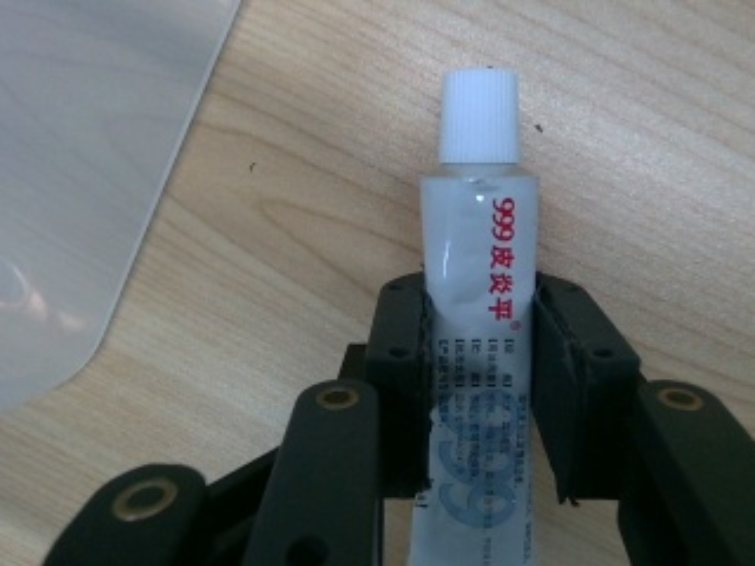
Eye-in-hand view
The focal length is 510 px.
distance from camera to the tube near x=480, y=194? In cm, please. Relative to the camera, the tube near x=480, y=194 sits at a depth of 7.7 centimetres.
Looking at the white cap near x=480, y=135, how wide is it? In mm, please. Side to side, the width of the white cap near x=480, y=135 is about 11 millimetres.
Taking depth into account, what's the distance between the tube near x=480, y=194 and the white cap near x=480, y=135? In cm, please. distance from the tube near x=480, y=194 to the white cap near x=480, y=135 is roughly 0.9 centimetres
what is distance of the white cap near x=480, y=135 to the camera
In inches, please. The range from the camera to the white cap near x=480, y=135 is 3.1 inches.
